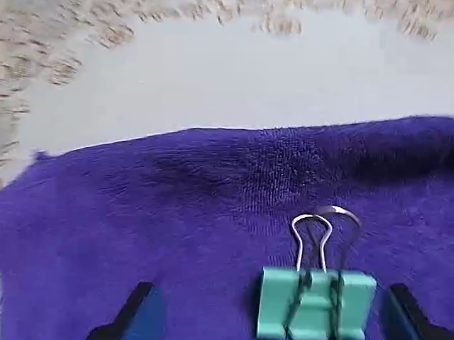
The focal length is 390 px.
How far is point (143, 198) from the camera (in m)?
0.15
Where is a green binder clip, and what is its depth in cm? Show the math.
Position in the image: (321, 305)
Edge pixels: (263, 268), (374, 280)
Size in the image = sqrt((374 - 263)^2 + (280 - 268)^2) = 112 px
Actual size ≈ 4.0 cm
Distance = focal length * actual size / size in the image = 390 * 4.0 / 112 = 13.9 cm
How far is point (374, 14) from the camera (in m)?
0.28
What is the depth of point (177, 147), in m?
0.15
